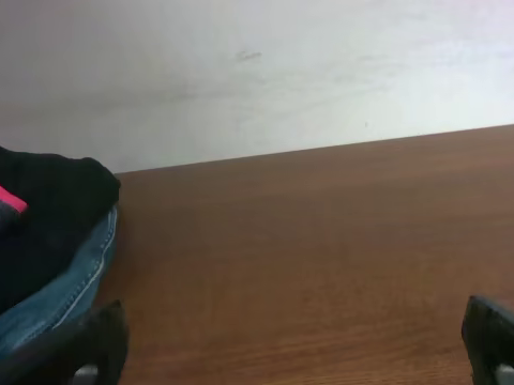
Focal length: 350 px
the black garment @ (66,187) ahead of fingertips along the tool axis (inches)	10
the black garment @ (66,187) lateral offset from jaws (inches; count right as positive)	-9
